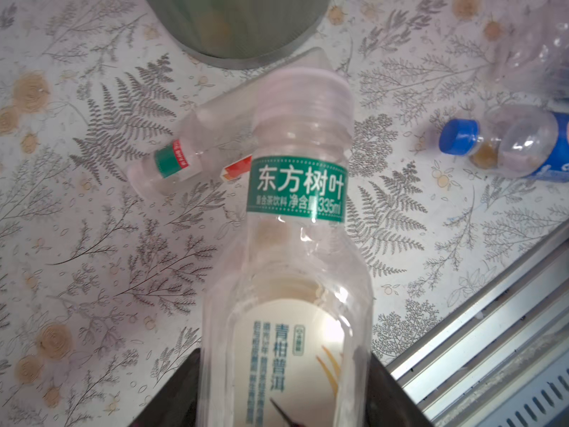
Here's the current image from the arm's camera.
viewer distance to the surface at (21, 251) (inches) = 10.3
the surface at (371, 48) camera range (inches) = 10.6
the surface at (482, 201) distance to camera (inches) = 9.9
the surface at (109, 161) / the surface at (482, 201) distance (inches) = 16.0
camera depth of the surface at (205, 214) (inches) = 10.2
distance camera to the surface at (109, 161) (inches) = 10.5
